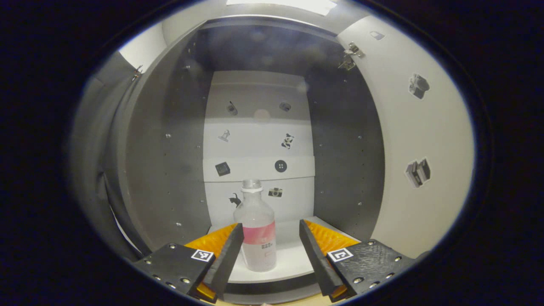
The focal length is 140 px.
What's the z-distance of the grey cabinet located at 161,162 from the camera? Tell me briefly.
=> 15.3 centimeters from the camera.
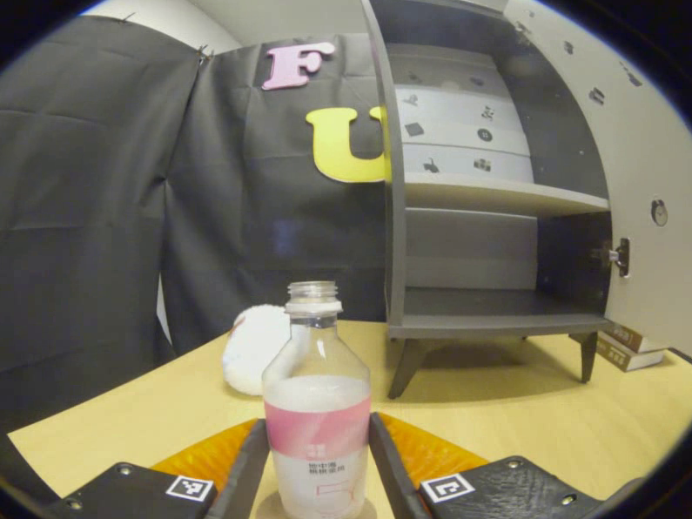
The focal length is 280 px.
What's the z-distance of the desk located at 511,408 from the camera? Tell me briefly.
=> 30.8 centimeters from the camera.
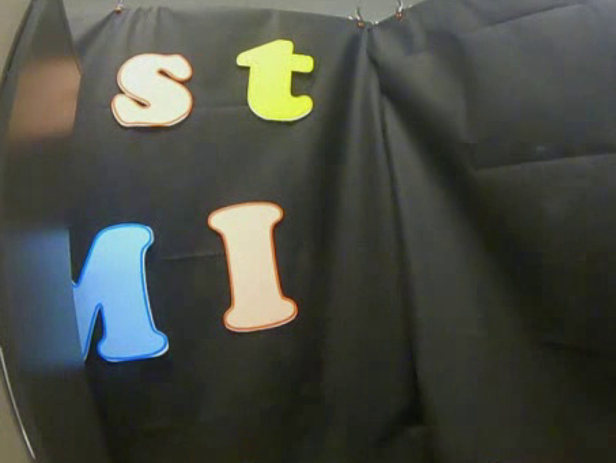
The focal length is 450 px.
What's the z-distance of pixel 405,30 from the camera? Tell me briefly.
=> 94.1 centimeters from the camera.
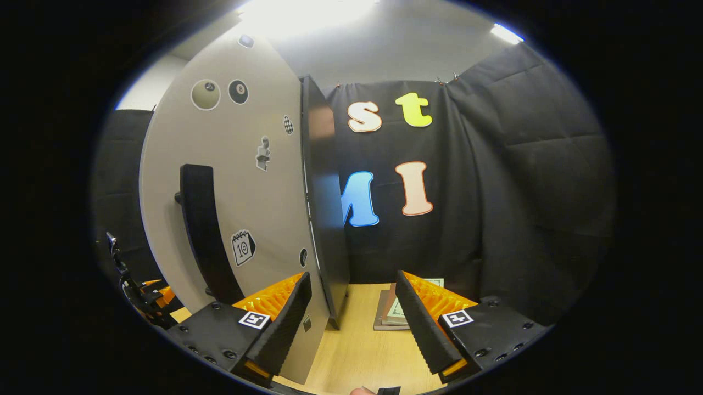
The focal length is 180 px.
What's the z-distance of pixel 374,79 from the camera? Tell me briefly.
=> 82.4 centimeters from the camera.
